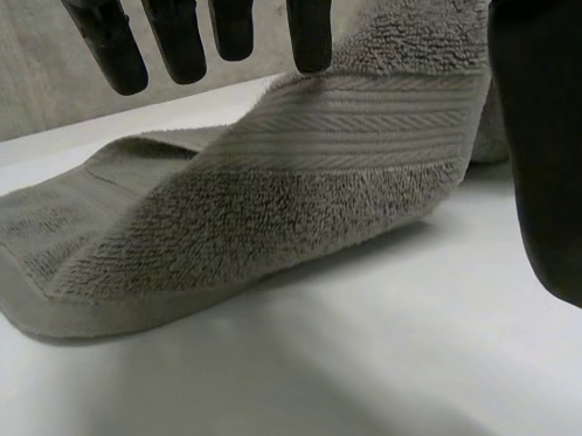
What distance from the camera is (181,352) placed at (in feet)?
0.675

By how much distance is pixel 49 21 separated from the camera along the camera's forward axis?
604 millimetres

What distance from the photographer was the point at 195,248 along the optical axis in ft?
0.732

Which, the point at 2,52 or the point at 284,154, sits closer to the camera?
the point at 284,154

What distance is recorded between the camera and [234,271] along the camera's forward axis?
0.752 feet

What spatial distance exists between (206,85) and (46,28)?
233 millimetres

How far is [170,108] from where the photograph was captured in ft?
2.193

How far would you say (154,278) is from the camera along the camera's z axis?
225mm

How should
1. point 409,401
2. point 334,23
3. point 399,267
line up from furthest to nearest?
point 334,23 → point 399,267 → point 409,401

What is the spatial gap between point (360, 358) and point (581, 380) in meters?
0.083

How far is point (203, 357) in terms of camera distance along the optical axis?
0.202 m

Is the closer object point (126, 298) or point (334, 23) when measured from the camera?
point (126, 298)

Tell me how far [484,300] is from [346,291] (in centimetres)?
6.5

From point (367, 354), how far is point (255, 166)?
97 mm

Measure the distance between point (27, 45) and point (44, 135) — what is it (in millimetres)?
116

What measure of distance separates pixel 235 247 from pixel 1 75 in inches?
21.17

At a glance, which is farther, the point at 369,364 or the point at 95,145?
the point at 95,145

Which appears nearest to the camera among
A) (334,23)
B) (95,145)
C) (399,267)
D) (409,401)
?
(409,401)

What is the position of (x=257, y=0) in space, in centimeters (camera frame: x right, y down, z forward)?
(-5.6, -36.4, 75.7)

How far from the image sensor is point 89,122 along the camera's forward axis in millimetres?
655

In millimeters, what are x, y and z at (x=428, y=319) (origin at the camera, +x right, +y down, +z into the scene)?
(61, 45, 203)

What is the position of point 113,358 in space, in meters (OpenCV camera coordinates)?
(-0.077, 0.061, 0.208)

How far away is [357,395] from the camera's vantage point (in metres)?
0.173
